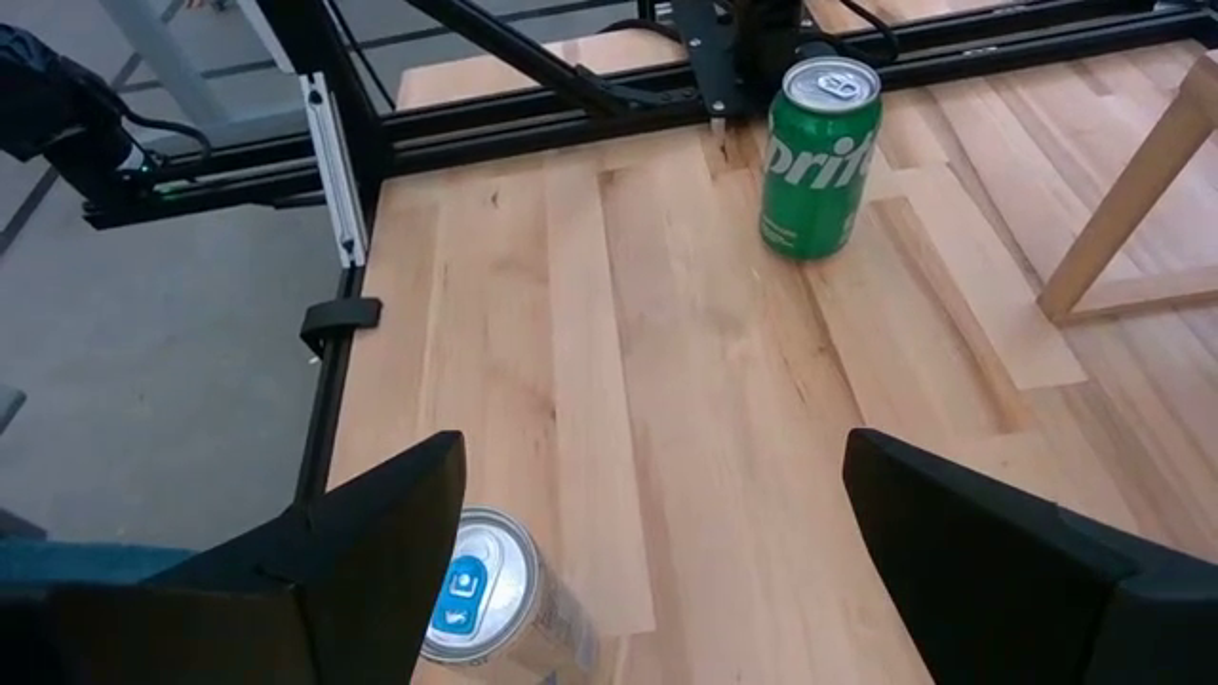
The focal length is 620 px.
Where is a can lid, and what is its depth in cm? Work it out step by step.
Pixel: (830, 84)
Edge pixels: (783, 85), (878, 85)
Size in the image = 878 - 783 = 95 px
True size ≈ 5.4 cm
Depth = focal length × true size / size in the image = 620 × 5.4 / 95 = 35.2 cm
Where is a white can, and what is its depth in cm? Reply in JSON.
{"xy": [509, 630], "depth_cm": 19.9}
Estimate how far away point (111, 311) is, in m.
1.801
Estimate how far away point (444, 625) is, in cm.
20.1
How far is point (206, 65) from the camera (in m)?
2.610
